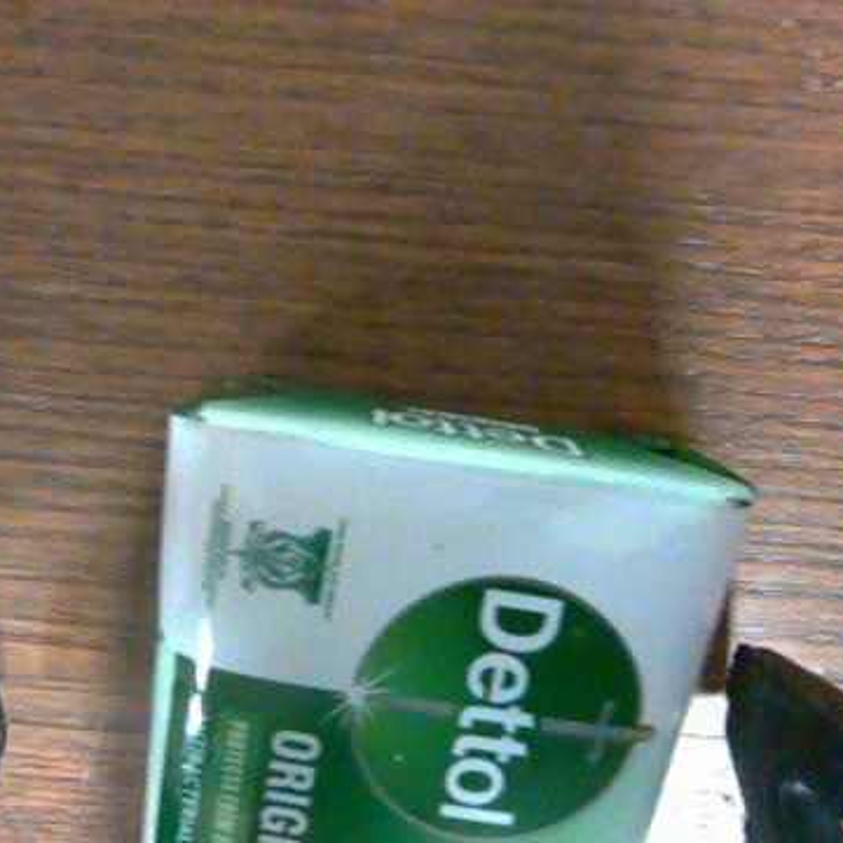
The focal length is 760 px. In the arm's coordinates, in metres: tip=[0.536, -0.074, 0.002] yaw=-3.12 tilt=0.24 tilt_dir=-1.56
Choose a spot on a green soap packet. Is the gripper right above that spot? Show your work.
Green soap packet: at (448, 633)
Going straight down, the gripper lands at: (342, 697)
Gap right in the image ≈ 0.009 m
Gap up in the image ≈ 0.019 m
Image right, in the arm's axes = (cos(yaw), sin(yaw)) = (cos(-3.12), sin(-3.12)) = (-1.000, -0.022)
Image up, in the arm's axes = (-sin(yaw), cos(yaw)) = (0.022, -1.000)
Move = gap right * image right + gap up * image up = 0.009 * (-1.000, -0.022) + 0.019 * (0.022, -1.000) = (-0.009, -0.019) m
Target = tip + move = (0.536, -0.074) + (-0.009, -0.019) = (0.527, -0.093) m
Distance to move = sqrt((-0.009)^2 + (-0.019)^2) = 0.021 m
Lined up (within 0.02 m)? 0.021 >= 0.02, so no
